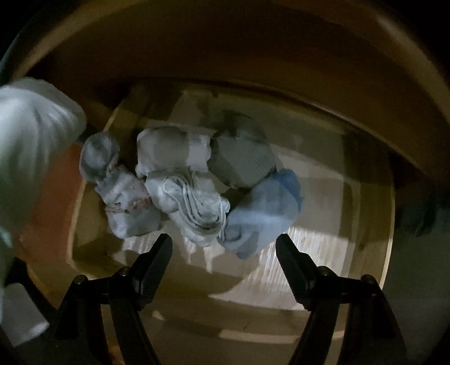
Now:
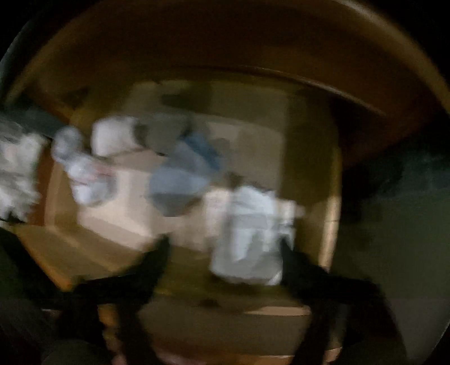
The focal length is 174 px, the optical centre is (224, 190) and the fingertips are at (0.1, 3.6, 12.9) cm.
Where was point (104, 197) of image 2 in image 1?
[152, 230]
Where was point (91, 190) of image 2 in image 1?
[134, 220]
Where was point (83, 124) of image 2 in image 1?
[121, 131]
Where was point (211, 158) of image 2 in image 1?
[298, 198]
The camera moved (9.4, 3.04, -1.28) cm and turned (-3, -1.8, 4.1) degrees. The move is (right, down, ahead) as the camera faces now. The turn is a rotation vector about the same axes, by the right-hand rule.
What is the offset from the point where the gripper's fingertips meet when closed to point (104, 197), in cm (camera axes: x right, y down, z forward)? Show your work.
In image 1: (152, 230)
Lens distortion: too large to triangulate
Depth by eye ≈ 20.4 cm
Right of the camera ≈ -17.1 cm
Down from the camera ≈ 1.0 cm
Offset = (right, down, depth) - fingertips = (-17.1, 1.0, 20.4) - (0.1, 3.6, 12.9) = (-17.2, -2.6, 7.5) cm
Between the fingers? no
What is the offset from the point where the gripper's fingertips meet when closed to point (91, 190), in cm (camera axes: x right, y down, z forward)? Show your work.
In image 1: (134, 220)
Lens distortion: too large to triangulate
Depth by eye ≈ 18.9 cm
Right of the camera ≈ -18.5 cm
Down from the camera ≈ 0.0 cm
Offset = (right, down, depth) - fingertips = (-18.5, 0.0, 18.9) - (0.1, 3.6, 12.9) = (-18.6, -3.6, 6.0) cm
Between the fingers? no
